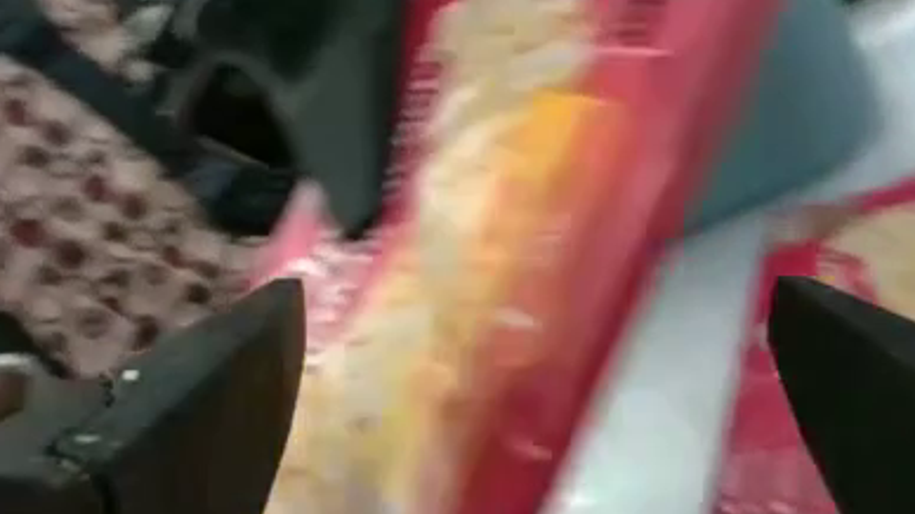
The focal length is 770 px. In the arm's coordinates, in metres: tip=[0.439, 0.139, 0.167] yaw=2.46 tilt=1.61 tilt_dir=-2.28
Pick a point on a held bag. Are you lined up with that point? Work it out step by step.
Held bag: pixel (576, 173)
Where the gripper would land, going straight down: below the image
Offset right in the image ≈ 0.016 m
Offset up in the image ≈ 0.012 m
Image right, in the arm's axes = (cos(yaw), sin(yaw)) = (cos(2.46), sin(2.46)) = (-0.777, 0.630)
Image up, in the arm's axes = (-sin(yaw), cos(yaw)) = (-0.630, -0.777)
Move = offset right × image right + offset up × image up = 0.016 × (-0.777, 0.630) + 0.012 × (-0.630, -0.777) = (-0.020, 0.001) m
Target = tip + move = (0.439, 0.139) + (-0.020, 0.001) = (0.419, 0.140) m
Distance to move = √((-0.020)² + 0.001²) = 0.02002 m
Lined up (within 0.02 m)? 0.02002 ≥ 0.02, so no
